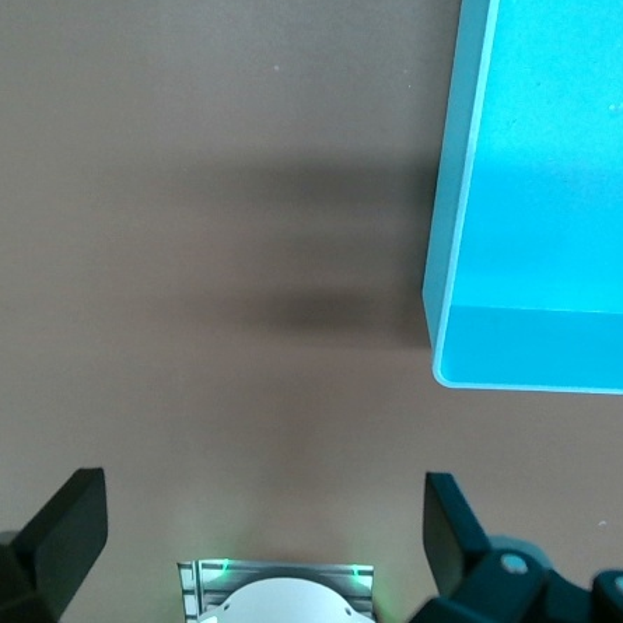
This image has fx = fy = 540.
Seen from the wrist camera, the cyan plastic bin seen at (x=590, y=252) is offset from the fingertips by 0.223 m right.
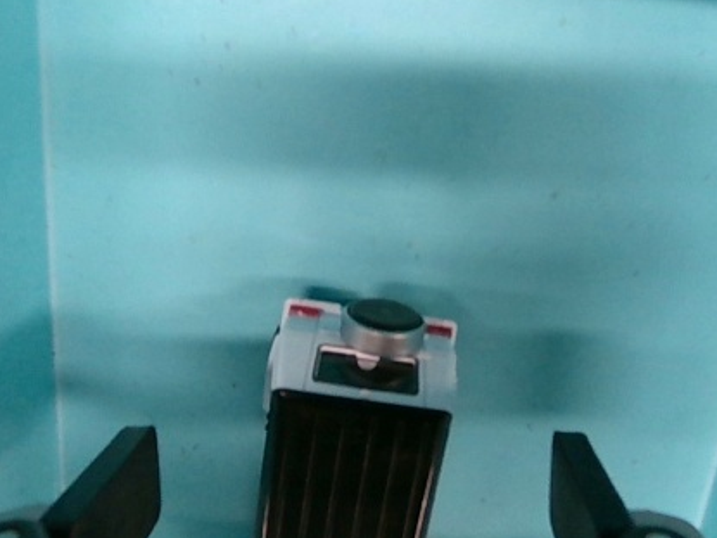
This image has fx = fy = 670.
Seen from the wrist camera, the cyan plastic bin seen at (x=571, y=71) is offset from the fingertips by 0.057 m right.
